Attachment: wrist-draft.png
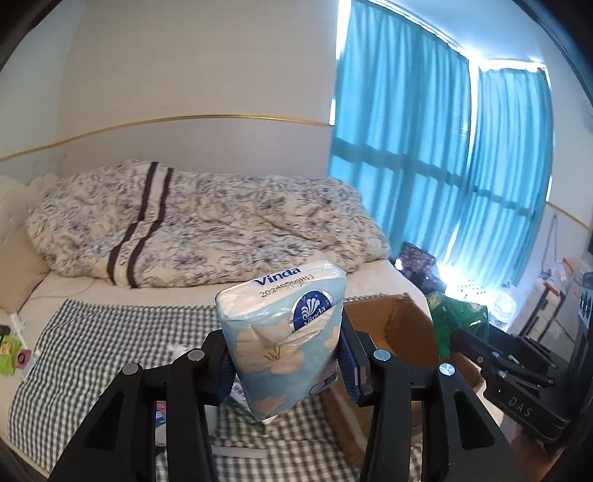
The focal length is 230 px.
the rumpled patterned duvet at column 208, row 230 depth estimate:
0.88 m
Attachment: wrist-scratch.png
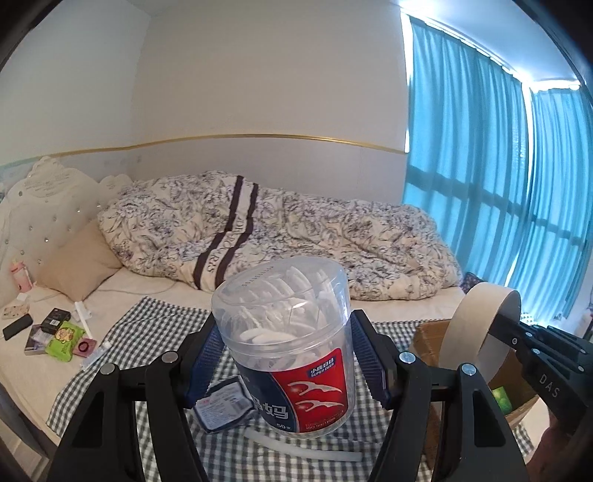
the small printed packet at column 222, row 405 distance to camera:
0.34 m
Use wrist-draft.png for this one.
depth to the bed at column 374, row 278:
0.78 m
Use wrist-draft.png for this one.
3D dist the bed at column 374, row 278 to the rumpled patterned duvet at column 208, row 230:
0.67 m
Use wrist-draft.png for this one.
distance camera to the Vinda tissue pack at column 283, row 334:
0.08 m
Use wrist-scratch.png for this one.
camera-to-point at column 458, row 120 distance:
1.15 m
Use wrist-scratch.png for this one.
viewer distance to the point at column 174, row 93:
1.21 m
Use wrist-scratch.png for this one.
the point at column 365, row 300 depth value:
0.74 m
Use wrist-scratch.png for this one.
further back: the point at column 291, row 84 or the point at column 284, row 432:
The point at column 291, row 84
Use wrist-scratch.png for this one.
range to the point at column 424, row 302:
0.71 m
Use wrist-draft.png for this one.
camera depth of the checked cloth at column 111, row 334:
0.44 m
